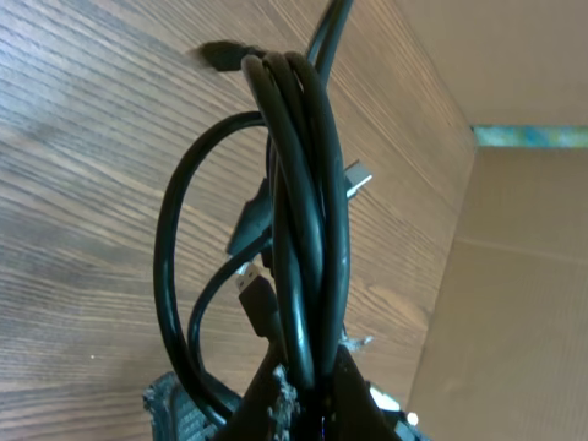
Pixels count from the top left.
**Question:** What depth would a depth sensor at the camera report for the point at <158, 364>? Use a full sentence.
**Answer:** Relative to the camera, the point at <158, 364> sits at a depth of 14.3 inches.

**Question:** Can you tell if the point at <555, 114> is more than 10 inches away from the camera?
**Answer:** yes

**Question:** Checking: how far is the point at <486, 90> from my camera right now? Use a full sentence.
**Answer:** Relative to the camera, the point at <486, 90> sits at a depth of 26.0 inches.

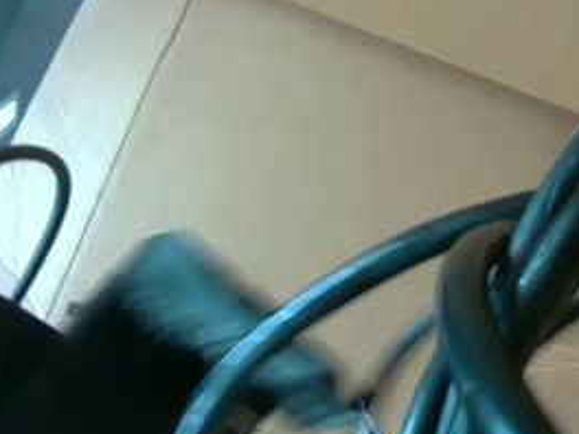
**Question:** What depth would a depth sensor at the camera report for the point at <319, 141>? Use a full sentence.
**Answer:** Relative to the camera, the point at <319, 141> sits at a depth of 44.6 inches.

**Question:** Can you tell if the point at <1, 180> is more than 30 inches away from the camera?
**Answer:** yes

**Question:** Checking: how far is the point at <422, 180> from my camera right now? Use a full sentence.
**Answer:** Relative to the camera, the point at <422, 180> sits at a depth of 44.0 inches.

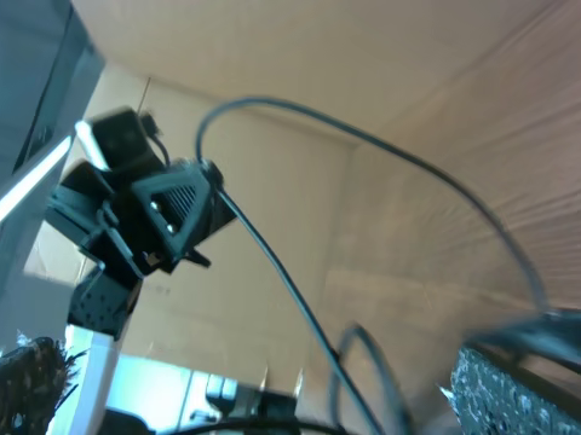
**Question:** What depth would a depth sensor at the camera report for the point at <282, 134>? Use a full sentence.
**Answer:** Relative to the camera, the point at <282, 134> sits at a depth of 46.7 inches.

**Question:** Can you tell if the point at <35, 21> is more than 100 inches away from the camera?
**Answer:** yes

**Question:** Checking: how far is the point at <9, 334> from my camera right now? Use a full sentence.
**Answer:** Relative to the camera, the point at <9, 334> sits at a depth of 128.3 inches.

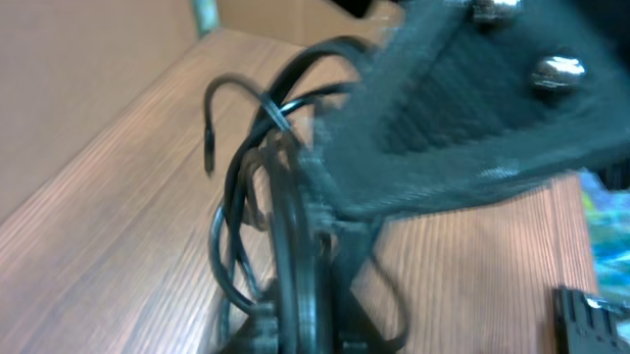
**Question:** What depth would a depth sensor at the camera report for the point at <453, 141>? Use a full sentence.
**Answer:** Relative to the camera, the point at <453, 141> sits at a depth of 2.6 inches.

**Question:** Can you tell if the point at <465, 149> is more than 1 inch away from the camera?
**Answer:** yes

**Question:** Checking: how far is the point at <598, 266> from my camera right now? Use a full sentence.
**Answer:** Relative to the camera, the point at <598, 266> sits at a depth of 38.0 inches.

